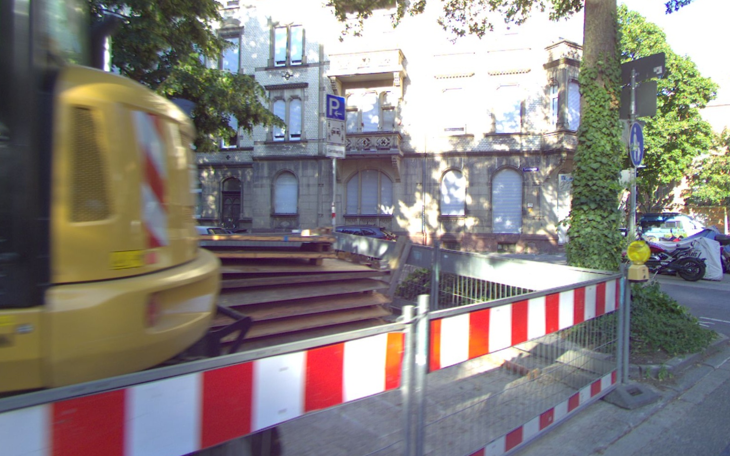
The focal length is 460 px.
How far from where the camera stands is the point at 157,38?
2.05 m

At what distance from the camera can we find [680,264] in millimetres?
12257

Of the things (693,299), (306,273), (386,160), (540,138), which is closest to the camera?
(306,273)

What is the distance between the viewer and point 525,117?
20254mm

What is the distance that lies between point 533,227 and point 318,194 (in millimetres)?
10320

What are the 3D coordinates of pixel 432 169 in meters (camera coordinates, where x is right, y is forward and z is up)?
(3.23, 21.48, 2.65)

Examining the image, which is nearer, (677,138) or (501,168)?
(501,168)

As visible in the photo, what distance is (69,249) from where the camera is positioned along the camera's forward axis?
5.14ft

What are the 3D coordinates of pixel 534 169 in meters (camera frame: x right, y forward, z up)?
(7.57, 20.22, 2.53)

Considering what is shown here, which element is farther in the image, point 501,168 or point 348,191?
point 348,191

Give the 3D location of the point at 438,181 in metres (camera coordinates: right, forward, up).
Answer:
(3.48, 21.44, 2.12)

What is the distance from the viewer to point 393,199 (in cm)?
2191

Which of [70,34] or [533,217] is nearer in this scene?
[70,34]

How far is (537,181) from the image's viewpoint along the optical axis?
20193 millimetres

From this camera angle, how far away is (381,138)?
69.0 feet

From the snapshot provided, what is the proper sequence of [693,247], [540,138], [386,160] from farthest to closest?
[386,160]
[540,138]
[693,247]

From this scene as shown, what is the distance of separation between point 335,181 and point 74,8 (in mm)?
20991

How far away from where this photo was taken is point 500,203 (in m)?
20.9

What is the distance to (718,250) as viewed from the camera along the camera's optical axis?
1249cm

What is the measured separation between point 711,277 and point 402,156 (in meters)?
12.9

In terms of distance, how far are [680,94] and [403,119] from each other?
1942 cm

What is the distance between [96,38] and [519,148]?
20.2m

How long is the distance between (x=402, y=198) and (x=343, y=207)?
2968 millimetres
